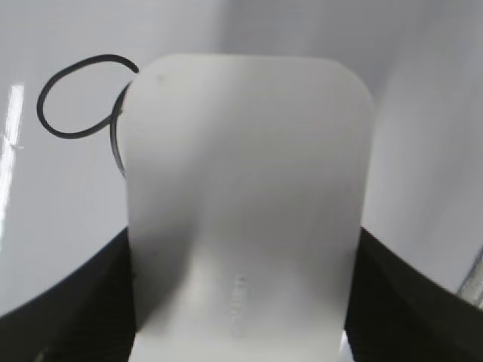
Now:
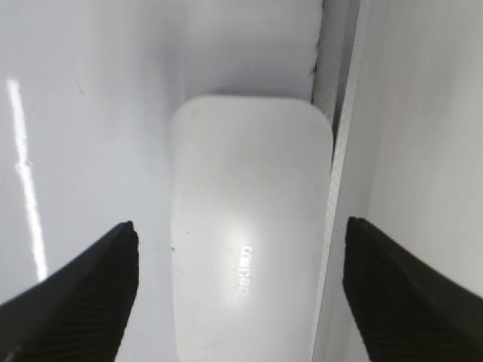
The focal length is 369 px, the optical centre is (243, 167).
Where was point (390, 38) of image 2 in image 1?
out of view
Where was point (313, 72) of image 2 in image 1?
out of view
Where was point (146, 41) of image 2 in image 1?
out of view
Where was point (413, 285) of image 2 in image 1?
on the gripper
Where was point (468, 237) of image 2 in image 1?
out of view
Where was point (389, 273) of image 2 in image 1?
on the gripper
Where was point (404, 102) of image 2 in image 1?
out of view
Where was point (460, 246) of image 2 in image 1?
out of view
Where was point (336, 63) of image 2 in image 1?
out of view
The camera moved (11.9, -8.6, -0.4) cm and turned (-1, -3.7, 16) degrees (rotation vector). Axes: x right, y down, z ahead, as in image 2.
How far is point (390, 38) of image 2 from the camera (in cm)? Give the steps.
In image 1: out of view, so can't triangulate
Depth by eye ~ 15.0 cm
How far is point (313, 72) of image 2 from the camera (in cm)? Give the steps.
In image 1: out of view, so can't triangulate
Depth by eye ~ 15.2 cm
